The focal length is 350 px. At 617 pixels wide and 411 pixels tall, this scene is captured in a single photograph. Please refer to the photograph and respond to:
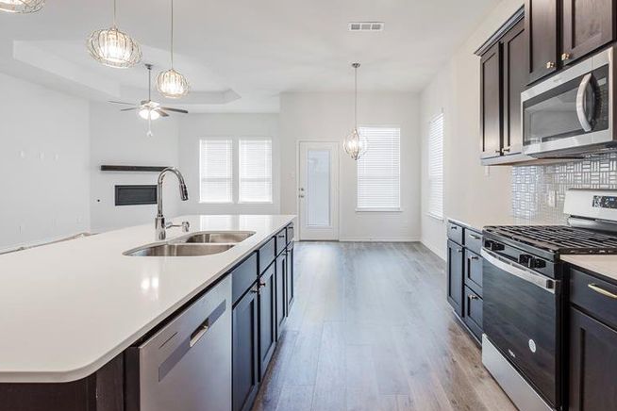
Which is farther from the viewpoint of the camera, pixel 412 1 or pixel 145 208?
pixel 145 208

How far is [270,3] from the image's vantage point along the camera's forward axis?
10.9ft

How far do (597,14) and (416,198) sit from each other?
5.60 m

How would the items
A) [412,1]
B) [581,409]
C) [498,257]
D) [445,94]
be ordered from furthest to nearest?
[445,94]
[412,1]
[498,257]
[581,409]

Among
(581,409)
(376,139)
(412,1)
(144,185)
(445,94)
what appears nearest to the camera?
(581,409)

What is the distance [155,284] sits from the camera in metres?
1.25

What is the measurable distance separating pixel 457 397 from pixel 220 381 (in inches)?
57.9

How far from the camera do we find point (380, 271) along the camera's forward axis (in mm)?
4911

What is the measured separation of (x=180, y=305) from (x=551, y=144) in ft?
6.40

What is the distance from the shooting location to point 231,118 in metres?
8.88

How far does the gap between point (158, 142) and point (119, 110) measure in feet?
3.48

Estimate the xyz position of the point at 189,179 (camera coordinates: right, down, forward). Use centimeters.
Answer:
(-293, -69, 901)

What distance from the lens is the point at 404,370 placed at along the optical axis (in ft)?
7.97

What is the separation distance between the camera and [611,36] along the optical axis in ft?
4.45

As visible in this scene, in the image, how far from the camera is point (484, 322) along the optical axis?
2.32 metres

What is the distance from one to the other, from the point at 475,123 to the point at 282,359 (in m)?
3.05

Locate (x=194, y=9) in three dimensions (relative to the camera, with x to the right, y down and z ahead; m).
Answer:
(-1.14, -2.00, 3.52)

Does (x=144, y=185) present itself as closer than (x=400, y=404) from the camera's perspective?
No

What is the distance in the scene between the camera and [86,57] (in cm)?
603

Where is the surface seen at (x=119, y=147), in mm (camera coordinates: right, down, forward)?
(-4274, -1368, 8315)

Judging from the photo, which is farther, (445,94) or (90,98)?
(90,98)

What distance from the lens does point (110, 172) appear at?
824cm

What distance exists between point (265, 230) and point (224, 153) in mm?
6885
